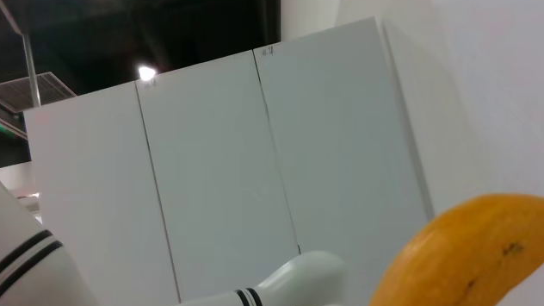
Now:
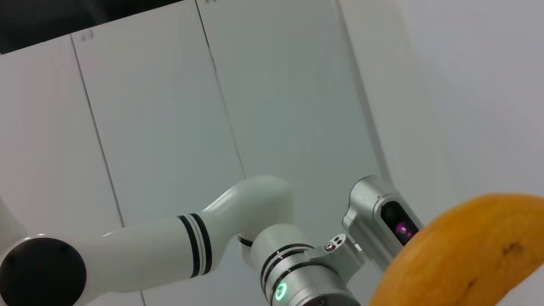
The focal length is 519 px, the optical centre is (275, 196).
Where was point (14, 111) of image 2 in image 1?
[79, 152]
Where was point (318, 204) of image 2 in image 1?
[365, 256]
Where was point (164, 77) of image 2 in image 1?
[220, 125]
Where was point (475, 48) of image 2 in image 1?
[531, 124]
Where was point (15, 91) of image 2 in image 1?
[82, 134]
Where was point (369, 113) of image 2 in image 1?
[419, 167]
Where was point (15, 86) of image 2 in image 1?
[82, 129]
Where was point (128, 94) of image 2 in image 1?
[185, 140]
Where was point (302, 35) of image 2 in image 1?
[355, 89]
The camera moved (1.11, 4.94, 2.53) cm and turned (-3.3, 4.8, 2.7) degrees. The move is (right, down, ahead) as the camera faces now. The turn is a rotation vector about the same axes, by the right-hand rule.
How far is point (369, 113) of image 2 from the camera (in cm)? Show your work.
Match in image 1: (419, 167)
Lens distortion: small
With the camera's turn undone = (419, 167) rotated by (3.3, -4.8, -2.7) degrees = (372, 132)
Parallax in y = 132 - 113 = 19 px
Pixels from centre = 132 - 196 = -64 px
Depth = (focal length * move down - pixels from centre * move ahead) / parallax = (519 * 4.94 - (-64) * 2.53) / 19 = (2563.86 - (-161.92)) / 19 = 2725.78 / 19 = 143.5 cm
